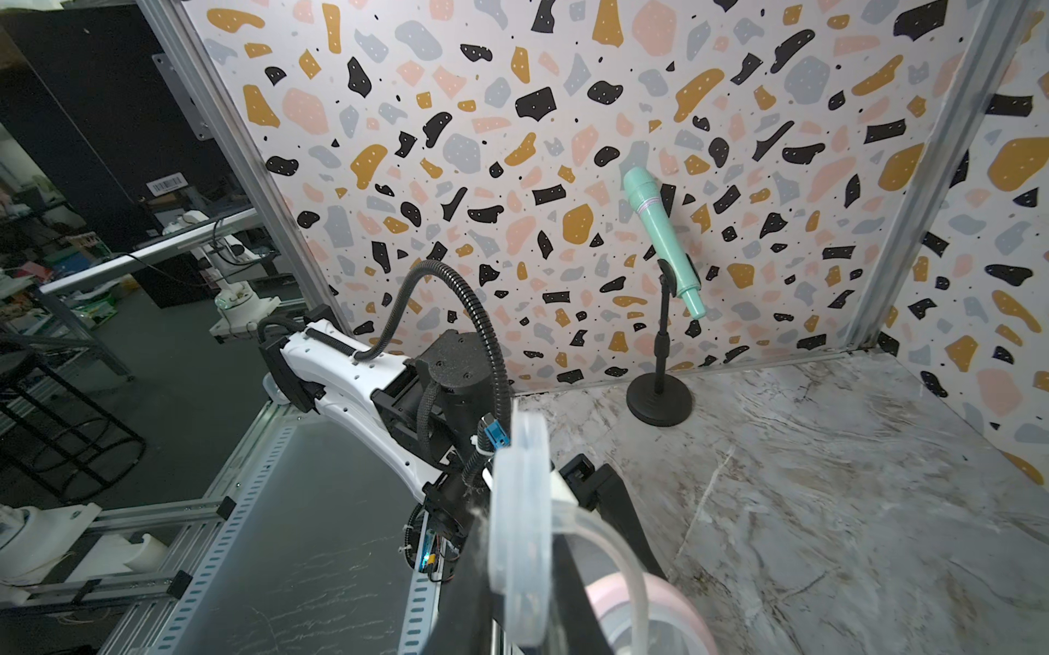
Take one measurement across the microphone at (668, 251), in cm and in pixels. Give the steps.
Physical span: about 23.1 cm
Endpoints: (632, 169), (698, 318)
Span in pixels = sqrt((698 - 632)^2 + (318 - 169)^2) = 163 px
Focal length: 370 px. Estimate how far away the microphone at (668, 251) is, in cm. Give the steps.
Distance from the camera = focal length * physical span / span in pixels = 370 * 23.1 / 163 = 52.4 cm
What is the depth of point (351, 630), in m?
0.493
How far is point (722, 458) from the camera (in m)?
0.585
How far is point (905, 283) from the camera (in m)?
0.643
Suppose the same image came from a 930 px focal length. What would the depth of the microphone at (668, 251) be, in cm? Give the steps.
Distance from the camera = focal length * physical span / span in pixels = 930 * 23.1 / 163 = 131.8 cm
